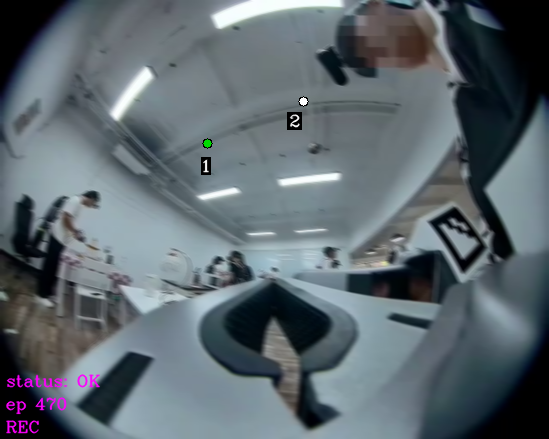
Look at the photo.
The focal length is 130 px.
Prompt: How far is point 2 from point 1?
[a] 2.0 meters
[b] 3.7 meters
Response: [a]

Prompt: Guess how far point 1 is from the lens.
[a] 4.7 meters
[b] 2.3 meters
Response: [b]

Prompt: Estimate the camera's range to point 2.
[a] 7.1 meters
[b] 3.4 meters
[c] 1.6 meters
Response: [c]

